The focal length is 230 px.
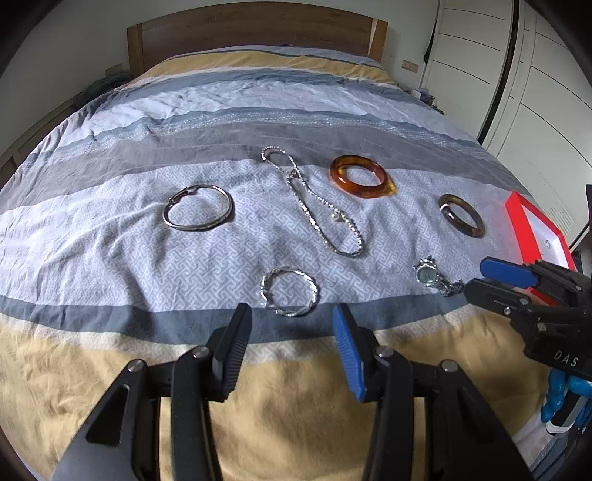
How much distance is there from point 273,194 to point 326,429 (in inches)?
8.05

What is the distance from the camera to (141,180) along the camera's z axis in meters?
0.22

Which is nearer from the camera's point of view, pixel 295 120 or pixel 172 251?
pixel 172 251

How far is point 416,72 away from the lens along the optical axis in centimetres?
129.4

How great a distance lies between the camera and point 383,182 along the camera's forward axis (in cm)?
24.7

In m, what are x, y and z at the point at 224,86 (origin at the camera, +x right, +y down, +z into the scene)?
(-0.211, -0.500, 0.545)

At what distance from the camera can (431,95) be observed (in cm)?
130.8

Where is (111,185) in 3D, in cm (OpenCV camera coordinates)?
(-23.2, -8.1, 21.4)

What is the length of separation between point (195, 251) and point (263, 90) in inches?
22.26

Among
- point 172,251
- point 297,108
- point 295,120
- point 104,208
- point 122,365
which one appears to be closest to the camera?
point 122,365

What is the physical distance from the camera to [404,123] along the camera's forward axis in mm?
452

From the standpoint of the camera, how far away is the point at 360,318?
151mm

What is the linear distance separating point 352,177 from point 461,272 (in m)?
0.17

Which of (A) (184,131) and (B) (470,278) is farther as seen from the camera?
(A) (184,131)

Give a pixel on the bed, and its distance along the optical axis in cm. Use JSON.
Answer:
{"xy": [111, 259], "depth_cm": 15.1}

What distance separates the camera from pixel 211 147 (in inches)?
10.57

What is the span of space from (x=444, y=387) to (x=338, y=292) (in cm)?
11.2

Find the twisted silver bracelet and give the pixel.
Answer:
[289, 292]

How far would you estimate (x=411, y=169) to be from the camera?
0.29 metres
